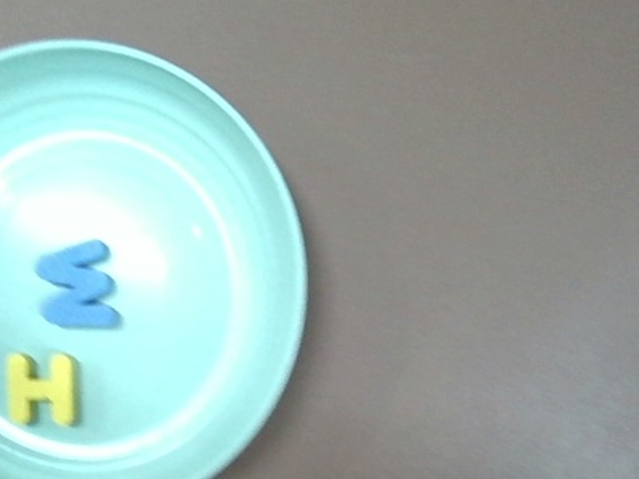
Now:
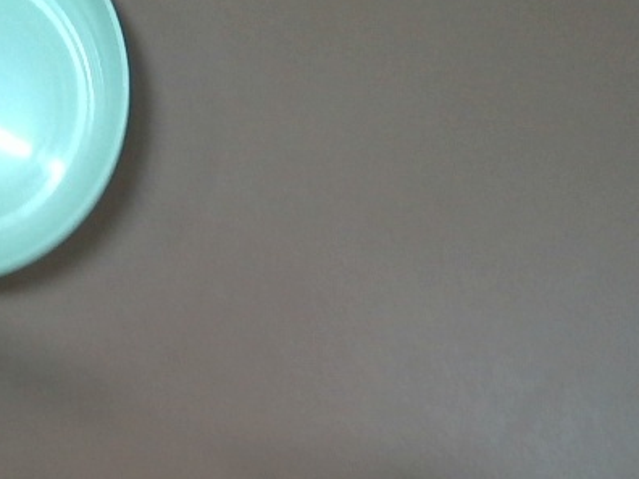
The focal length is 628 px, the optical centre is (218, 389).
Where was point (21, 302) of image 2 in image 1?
out of view
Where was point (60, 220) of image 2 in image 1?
[216, 446]
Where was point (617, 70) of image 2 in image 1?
out of view
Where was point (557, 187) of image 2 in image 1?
out of view
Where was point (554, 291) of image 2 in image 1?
out of view
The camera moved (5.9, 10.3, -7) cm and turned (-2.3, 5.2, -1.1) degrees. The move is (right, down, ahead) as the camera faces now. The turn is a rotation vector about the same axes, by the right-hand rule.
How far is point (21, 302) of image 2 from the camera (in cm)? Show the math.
Match in image 1: out of view, so can't triangulate
Depth ≈ 35.9 cm
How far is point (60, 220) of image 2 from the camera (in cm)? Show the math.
Match in image 1: (216, 446)
Lens distortion: small
Corrected for the turn = (216, 446) rotated by (2.3, -5.2, 1.1) degrees = (158, 420)
Disparity in y = 420 - 220 = 200 px
Pixels from centre = 420 - 389 = 31 px
Depth = (focal length × move down - pixels from centre × move ahead) / disparity = (628 × 10.3 - 31 × (-7)) / 200 = (6468.4 - (-217)) / 200 = 6685.4 / 200 = 33.4 cm
